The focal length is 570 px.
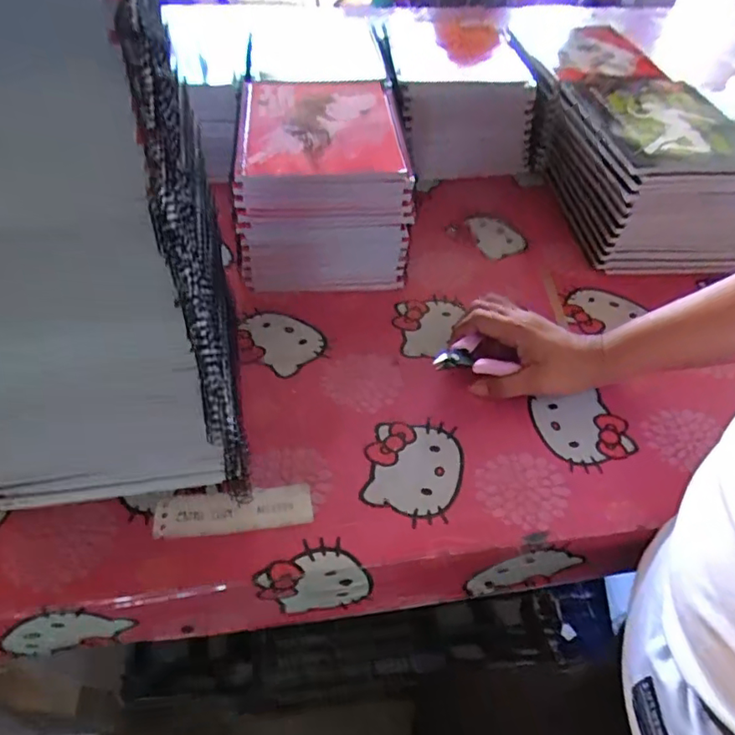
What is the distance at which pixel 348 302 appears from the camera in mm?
554

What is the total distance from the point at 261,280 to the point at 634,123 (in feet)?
1.346

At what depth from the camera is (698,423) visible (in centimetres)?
47.1

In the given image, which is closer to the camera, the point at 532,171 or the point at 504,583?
the point at 504,583

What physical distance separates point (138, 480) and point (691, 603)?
1.098ft

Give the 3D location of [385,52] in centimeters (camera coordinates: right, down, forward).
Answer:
(2.3, -39.9, 72.0)

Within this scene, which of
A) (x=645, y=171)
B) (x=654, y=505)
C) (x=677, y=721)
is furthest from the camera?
(x=645, y=171)

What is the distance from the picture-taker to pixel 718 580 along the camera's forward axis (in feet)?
0.867

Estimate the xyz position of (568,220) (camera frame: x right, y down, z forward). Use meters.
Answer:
(0.235, -0.171, 0.664)

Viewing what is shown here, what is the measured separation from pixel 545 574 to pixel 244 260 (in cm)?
37.1

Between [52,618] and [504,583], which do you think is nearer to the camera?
[52,618]

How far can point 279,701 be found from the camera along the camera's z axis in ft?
2.682

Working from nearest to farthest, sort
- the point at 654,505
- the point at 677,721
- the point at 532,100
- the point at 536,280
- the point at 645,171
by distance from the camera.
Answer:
the point at 677,721, the point at 654,505, the point at 645,171, the point at 536,280, the point at 532,100

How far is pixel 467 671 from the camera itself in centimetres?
81.0

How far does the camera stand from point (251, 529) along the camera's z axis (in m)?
0.389

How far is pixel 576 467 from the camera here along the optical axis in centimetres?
43.4

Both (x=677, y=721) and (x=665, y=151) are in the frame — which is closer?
(x=677, y=721)

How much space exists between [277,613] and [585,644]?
24.73 inches

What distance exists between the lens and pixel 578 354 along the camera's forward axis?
1.491 ft

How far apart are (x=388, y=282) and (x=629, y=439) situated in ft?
0.843

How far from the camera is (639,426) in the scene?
46.2 cm

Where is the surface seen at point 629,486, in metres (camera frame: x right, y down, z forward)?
(0.196, 0.089, 0.426)

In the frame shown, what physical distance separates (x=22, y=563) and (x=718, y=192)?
0.644 m
